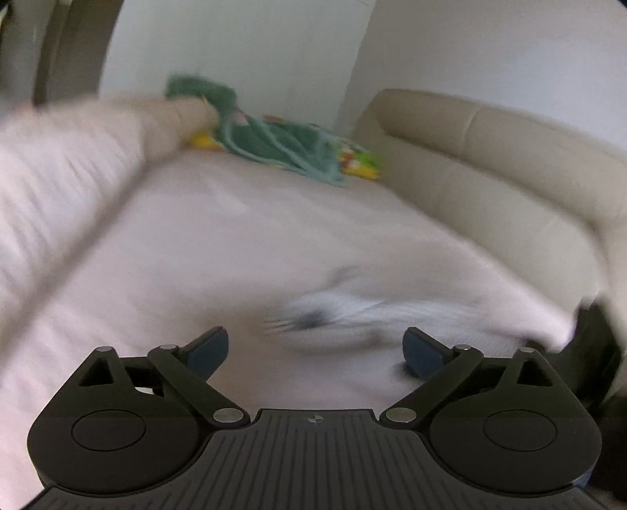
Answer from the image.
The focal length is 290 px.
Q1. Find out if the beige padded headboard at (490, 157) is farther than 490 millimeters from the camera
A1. Yes.

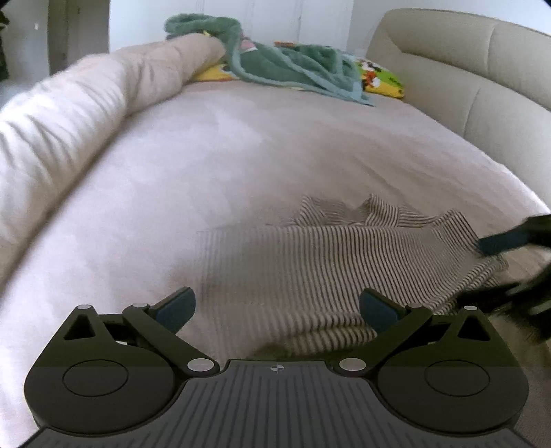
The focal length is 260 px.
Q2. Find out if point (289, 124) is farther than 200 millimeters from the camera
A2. Yes.

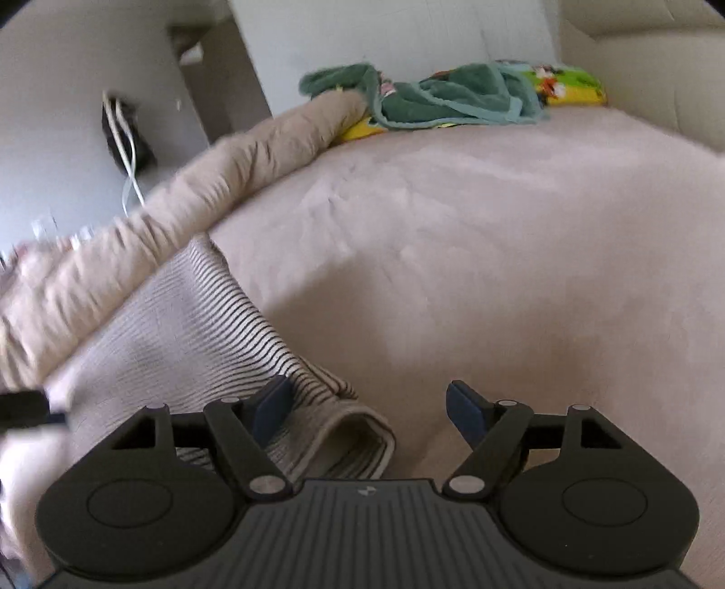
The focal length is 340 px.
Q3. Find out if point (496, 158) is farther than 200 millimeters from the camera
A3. Yes.

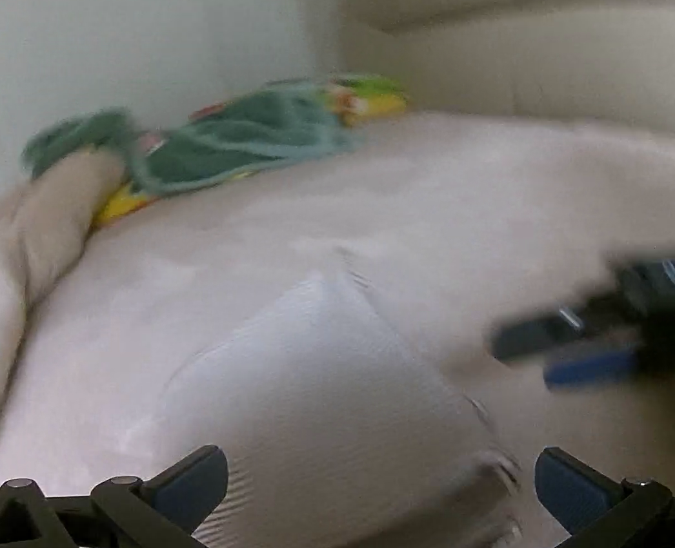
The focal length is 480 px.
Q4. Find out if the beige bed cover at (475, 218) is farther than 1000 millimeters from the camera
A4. No.

